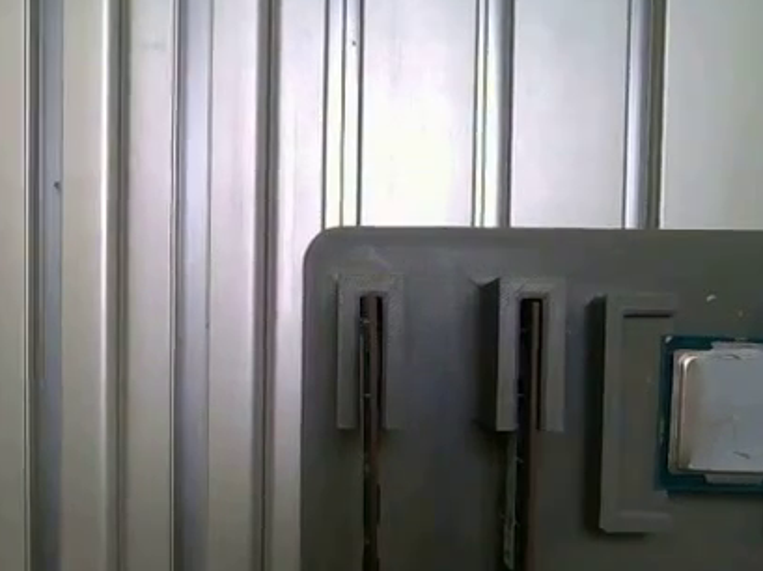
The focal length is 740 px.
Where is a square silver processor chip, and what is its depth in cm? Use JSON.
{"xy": [739, 396], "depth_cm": 17.3}
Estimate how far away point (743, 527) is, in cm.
18.6
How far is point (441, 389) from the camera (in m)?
0.186
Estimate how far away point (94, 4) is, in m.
0.192
